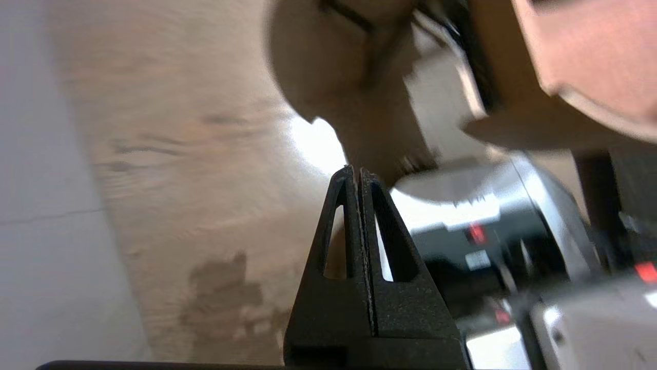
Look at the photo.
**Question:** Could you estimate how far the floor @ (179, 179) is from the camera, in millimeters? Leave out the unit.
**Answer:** 821

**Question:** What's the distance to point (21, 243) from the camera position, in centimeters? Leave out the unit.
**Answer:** 50.6

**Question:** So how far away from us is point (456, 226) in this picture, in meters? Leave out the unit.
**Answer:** 0.611

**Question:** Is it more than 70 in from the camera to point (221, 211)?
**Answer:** no

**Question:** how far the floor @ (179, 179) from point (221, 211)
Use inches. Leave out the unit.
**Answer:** 5.1

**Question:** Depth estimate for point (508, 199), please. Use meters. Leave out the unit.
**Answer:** 0.623

